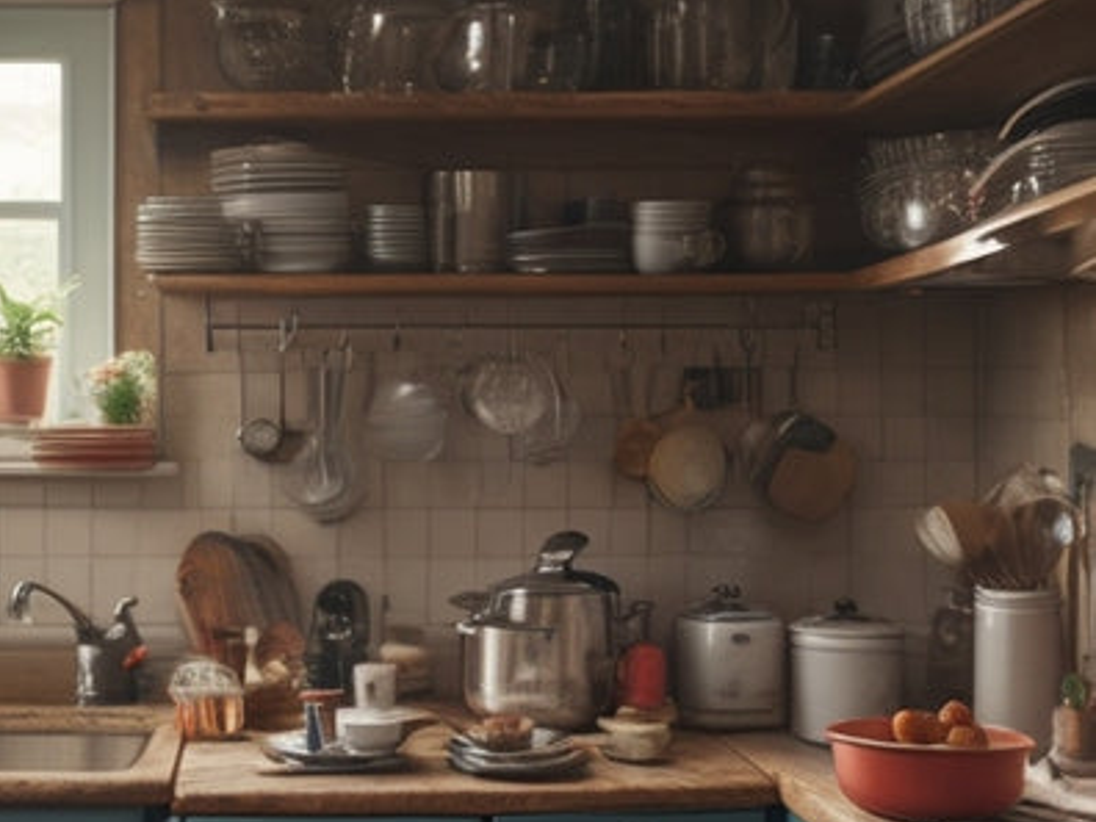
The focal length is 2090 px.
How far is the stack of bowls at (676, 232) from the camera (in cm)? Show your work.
Edges: (631, 237), (722, 238)
Real size ≈ 17.6 cm
Size in the image = √((722 − 631)² + (238 − 237)²) = 91 px
Distance = focal length × real size / size in the image = 2090 × 17.6 / 91 = 404.2 cm
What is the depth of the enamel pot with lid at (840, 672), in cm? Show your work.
Edges: (823, 613), (823, 745)
Real size ≈ 24.8 cm
Size in the image = 745 − 613 = 132 px
Distance = focal length × real size / size in the image = 2090 × 24.8 / 132 = 392.7 cm
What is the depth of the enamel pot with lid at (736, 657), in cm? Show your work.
Edges: (729, 584), (729, 731)
Real size ≈ 29.2 cm
Size in the image = 731 − 584 = 147 px
Distance = focal length × real size / size in the image = 2090 × 29.2 / 147 = 415.2 cm
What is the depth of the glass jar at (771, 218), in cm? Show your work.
Edges: (770, 165), (770, 271)
Real size ≈ 20.8 cm
Size in the image = 271 − 165 = 106 px
Distance = focal length × real size / size in the image = 2090 × 20.8 / 106 = 410.1 cm
